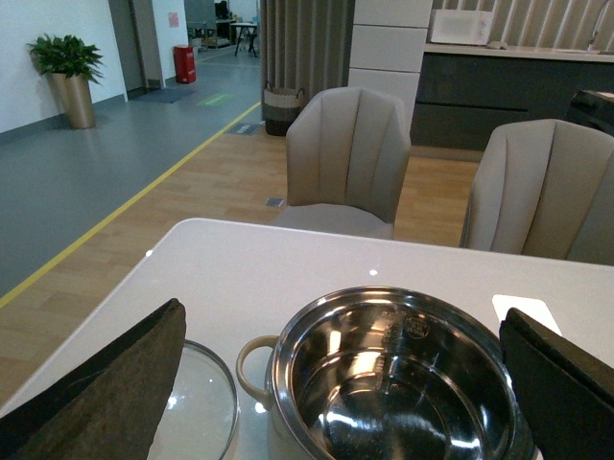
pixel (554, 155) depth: 43.6 inches
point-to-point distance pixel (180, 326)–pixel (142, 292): 24.1 inches
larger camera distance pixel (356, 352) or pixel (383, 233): Pixel (383, 233)
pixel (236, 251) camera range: 30.2 inches
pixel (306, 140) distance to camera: 58.5 inches
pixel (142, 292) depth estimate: 25.7 inches
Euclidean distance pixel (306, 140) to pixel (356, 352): 45.4 inches
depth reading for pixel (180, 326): 3.9 inches
